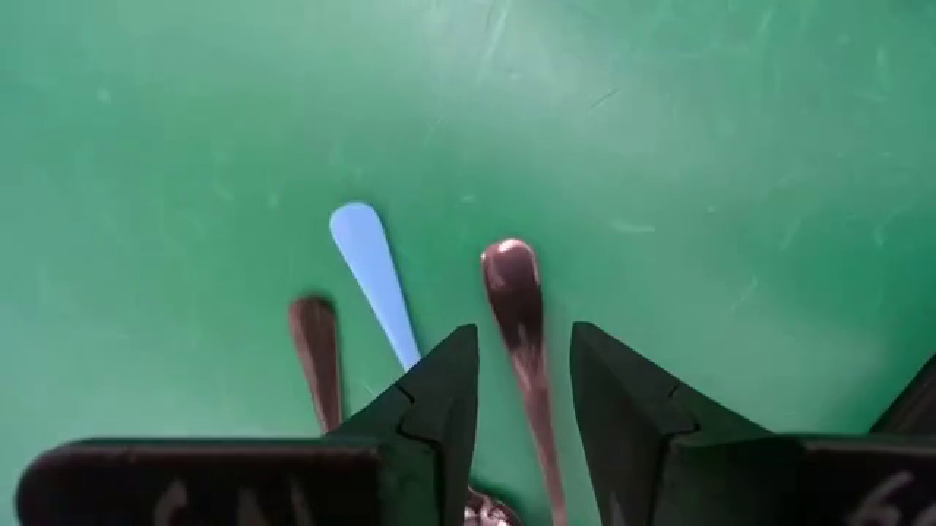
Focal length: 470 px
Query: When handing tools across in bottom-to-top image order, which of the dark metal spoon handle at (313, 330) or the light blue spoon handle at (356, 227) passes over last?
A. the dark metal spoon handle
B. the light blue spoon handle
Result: B
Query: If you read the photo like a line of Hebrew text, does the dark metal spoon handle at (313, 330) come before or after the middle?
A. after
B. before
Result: A
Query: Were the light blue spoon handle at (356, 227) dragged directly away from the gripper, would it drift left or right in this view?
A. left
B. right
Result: A
